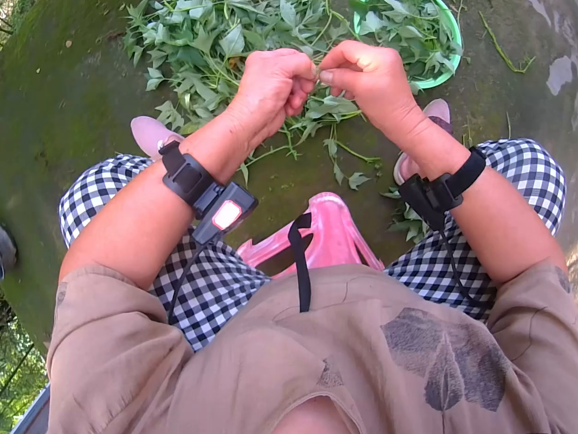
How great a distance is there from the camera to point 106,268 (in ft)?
0.73

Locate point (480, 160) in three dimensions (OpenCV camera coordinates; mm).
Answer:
(203, -57, 247)

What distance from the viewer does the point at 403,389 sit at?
0.17 m

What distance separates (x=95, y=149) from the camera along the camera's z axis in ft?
2.45

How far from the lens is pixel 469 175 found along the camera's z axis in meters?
0.24

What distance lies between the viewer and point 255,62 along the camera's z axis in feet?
0.86

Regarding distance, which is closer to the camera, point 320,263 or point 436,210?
point 436,210

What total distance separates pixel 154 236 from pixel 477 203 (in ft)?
1.04

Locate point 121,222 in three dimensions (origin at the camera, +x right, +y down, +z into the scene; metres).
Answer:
(-0.151, 0.006, 0.228)

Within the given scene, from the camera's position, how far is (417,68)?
22.45 inches

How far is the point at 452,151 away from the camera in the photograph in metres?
0.25

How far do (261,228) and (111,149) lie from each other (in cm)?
53.1

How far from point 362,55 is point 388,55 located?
0.03 m

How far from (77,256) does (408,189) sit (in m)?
0.36

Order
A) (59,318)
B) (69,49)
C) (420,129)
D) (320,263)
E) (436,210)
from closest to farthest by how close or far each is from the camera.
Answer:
(59,318)
(420,129)
(436,210)
(320,263)
(69,49)

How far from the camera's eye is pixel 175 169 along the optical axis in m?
0.25

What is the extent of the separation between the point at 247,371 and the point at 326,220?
0.48 metres

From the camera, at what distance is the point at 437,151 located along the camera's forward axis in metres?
0.25

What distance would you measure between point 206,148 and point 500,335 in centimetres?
32.4

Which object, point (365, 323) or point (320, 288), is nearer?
point (365, 323)

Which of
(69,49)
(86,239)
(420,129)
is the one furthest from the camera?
(69,49)

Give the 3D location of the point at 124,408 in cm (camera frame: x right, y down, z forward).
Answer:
(-10.0, 12.2, 12.7)

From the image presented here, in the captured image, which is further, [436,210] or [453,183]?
[436,210]
